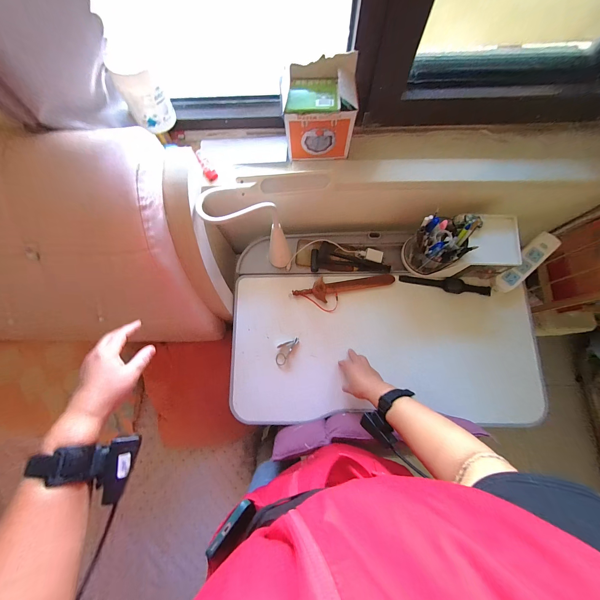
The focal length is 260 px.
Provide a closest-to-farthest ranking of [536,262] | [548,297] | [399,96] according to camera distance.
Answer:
[399,96], [536,262], [548,297]

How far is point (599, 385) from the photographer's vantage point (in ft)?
3.864

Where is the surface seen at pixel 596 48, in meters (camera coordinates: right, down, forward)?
(0.582, -0.493, 0.513)

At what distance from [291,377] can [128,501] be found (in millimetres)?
663

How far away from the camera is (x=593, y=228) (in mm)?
682

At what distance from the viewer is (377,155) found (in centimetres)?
63.9

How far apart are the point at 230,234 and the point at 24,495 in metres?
0.674

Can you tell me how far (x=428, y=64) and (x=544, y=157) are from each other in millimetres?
382

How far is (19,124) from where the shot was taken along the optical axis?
0.403 metres

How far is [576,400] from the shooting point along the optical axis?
1.299 m

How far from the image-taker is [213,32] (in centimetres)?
51.3

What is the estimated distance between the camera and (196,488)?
814 mm

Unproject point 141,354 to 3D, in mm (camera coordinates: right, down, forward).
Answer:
(-235, 81, 387)

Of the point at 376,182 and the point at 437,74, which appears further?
the point at 376,182

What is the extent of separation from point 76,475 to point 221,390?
21.11 inches

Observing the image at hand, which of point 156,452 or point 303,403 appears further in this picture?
point 156,452

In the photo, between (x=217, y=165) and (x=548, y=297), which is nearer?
(x=217, y=165)

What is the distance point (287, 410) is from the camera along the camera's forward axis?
676 mm

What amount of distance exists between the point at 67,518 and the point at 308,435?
439 mm

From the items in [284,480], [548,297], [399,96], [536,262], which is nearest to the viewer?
[284,480]

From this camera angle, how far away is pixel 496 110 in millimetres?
608

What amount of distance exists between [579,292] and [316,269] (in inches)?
30.86

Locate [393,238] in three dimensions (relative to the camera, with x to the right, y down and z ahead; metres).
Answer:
(0.262, -0.171, 0.731)
